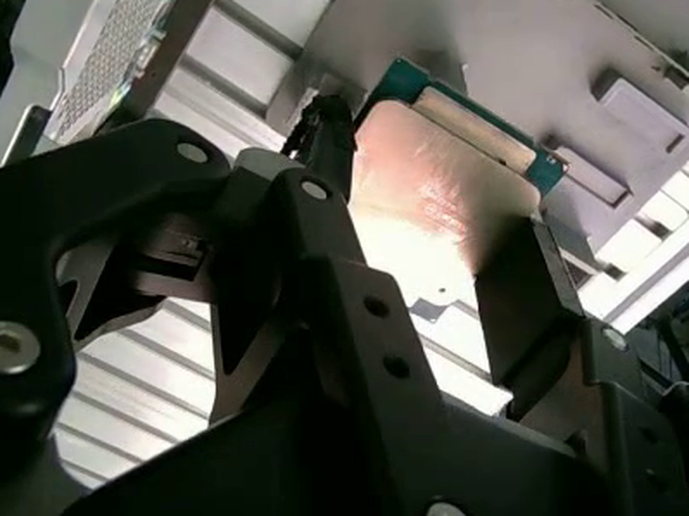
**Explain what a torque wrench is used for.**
It is used to tighten a bolt or nut to a specific torque.

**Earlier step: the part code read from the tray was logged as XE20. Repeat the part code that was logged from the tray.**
The logged part code was XE20.

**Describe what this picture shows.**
A black robotic gripper holds a flat, shiny metallic piece with a teal edge above a ridged silver surface and grey fixtures.

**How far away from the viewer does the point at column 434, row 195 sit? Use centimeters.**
About 14.8 cm

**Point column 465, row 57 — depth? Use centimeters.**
About 36.1 cm

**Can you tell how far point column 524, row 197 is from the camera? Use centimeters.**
About 14.8 cm

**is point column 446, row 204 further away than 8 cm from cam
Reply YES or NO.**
YES

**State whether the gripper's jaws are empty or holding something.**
Holding something

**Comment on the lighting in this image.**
Bright glare washes out parts of the metal surfaces, while the gripper is in deep shadow.

